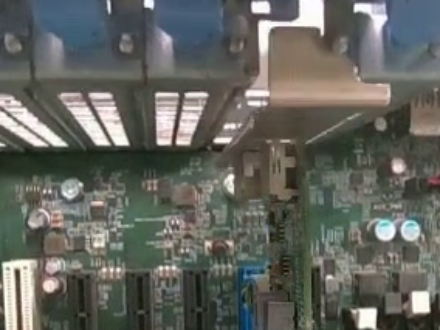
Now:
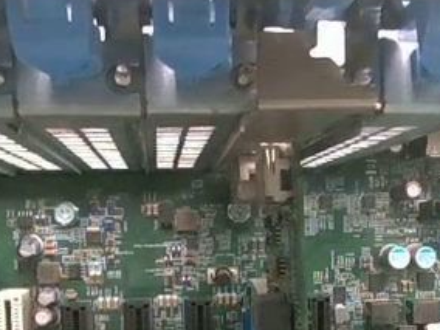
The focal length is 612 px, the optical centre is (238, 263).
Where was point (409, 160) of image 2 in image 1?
[395, 139]
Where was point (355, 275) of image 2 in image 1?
[344, 248]
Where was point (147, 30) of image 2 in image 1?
[148, 3]
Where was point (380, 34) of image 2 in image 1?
[355, 8]
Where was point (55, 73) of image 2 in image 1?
[67, 40]
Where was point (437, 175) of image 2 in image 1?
[421, 154]
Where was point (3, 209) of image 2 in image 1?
[12, 185]
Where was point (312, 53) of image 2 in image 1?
[294, 23]
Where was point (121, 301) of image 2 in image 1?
[123, 271]
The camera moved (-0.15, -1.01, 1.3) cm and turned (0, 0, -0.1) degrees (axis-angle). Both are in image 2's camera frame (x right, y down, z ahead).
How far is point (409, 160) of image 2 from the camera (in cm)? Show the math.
Match in image 1: (395, 139)
Lens distortion: small
With the camera's turn undone = (395, 139) rotated by (0, 0, 0.1) degrees = (395, 139)
Disparity in y = 139 − 160 = -21 px
Pixels from centre = 139 − 263 = -124 px
Depth = (focal length × move down − pixels from centre × move ahead) ÷ disparity = (612 × (-1.01) − (-124) × 1.3) ÷ (-21) = (-618.12 − (-161.2)) ÷ (-21) = -456.92 ÷ (-21) = 21.8 cm
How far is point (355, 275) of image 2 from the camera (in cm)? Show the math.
Match in image 1: (344, 248)
Lens distortion: small
With the camera's turn undone = (344, 248) rotated by (0, 0, 0.1) degrees = (344, 248)
Disparity in y = 248 − 275 = -27 px
Pixels from centre = 248 − 263 = -15 px
Depth = (focal length × move down − pixels from centre × move ahead) ÷ disparity = (612 × (-1.01) − (-15) × 1.3) ÷ (-27) = (-618.12 − (-19.5)) ÷ (-27) = -598.62 ÷ (-27) = 22.2 cm
